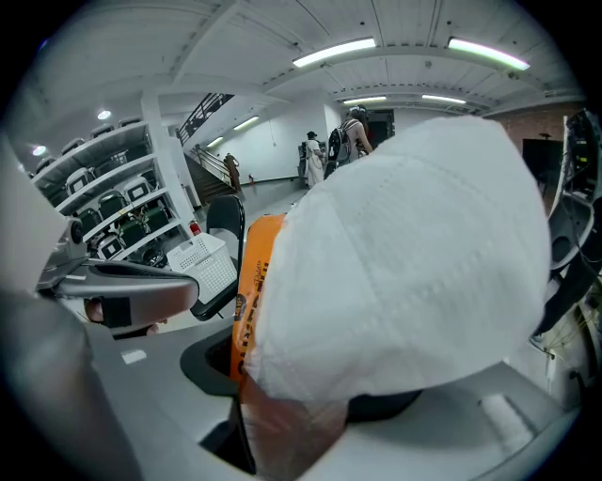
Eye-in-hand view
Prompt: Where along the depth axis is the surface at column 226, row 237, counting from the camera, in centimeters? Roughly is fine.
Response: 219 centimeters

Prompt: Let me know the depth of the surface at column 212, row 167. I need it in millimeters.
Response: 4520 millimeters

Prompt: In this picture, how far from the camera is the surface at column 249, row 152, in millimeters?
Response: 4705 millimeters

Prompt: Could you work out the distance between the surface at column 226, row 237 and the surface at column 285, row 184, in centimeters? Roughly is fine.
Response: 255 centimeters

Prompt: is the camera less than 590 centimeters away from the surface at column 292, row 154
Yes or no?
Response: yes

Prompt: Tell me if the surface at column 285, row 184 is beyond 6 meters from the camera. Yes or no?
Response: no

